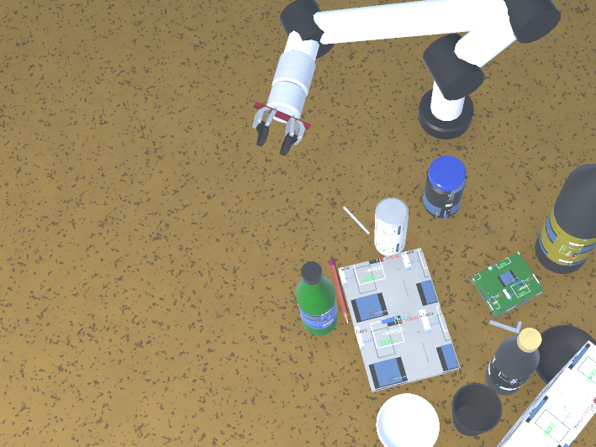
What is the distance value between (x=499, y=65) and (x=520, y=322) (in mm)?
503

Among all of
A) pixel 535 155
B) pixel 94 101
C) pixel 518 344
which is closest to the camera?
pixel 518 344

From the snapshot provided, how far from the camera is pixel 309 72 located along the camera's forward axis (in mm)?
1403

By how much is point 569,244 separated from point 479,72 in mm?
310

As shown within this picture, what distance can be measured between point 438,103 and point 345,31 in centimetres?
20.4

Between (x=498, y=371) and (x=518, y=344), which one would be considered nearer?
(x=518, y=344)

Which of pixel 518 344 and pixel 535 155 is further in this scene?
pixel 535 155

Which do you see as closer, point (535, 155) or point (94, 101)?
point (535, 155)

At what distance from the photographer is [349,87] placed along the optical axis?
5.071ft

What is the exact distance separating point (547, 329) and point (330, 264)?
1.214ft

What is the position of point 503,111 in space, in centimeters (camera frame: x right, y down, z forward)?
(37.9, -20.7, 150.0)

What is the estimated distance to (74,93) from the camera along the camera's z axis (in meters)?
1.59

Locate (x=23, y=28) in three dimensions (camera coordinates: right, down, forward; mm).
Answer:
(-553, -393, 1659)

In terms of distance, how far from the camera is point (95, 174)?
1513 mm

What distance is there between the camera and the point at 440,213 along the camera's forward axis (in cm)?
140.3

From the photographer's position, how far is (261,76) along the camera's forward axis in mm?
1571

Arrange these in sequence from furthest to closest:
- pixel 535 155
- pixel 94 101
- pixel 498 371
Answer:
pixel 94 101 → pixel 535 155 → pixel 498 371

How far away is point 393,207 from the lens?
1.29 meters

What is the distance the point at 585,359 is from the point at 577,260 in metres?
0.33

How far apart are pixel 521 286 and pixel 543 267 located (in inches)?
2.75

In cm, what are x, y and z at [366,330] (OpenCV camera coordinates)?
(11.3, 17.6, 134.2)

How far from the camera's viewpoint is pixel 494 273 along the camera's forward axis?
134.7 cm

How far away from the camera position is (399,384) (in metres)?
1.32
